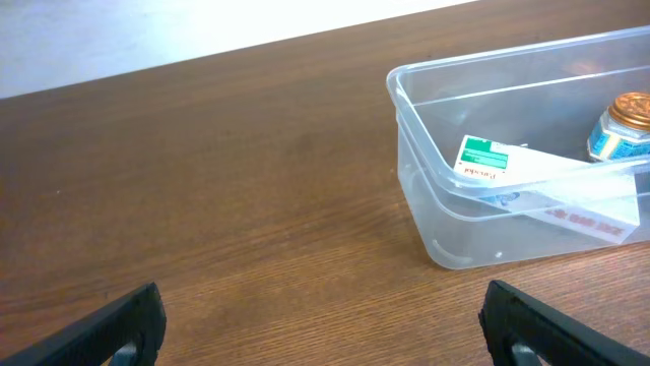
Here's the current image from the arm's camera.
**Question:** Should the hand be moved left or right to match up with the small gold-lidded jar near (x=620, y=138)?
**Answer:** right

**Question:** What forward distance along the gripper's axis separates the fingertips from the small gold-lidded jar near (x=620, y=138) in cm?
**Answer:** 17.9 centimetres

